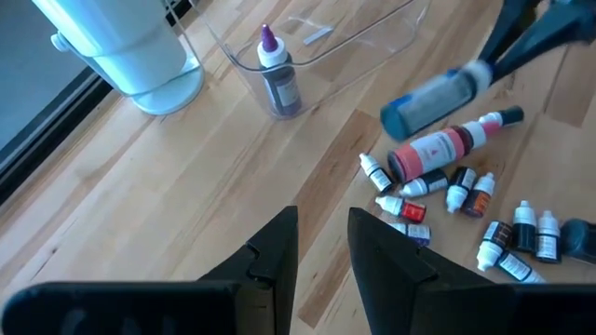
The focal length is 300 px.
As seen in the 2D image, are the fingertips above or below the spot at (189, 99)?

Below

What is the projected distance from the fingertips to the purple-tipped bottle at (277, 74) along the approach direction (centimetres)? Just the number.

23.2

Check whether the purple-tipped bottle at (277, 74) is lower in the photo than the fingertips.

No

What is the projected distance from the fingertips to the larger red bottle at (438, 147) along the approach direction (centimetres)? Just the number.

19.8

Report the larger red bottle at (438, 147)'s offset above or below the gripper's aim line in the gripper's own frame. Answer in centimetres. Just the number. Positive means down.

2.7

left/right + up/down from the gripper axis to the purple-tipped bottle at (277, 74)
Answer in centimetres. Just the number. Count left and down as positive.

(3.5, -4.1)

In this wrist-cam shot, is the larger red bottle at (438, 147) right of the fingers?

Yes

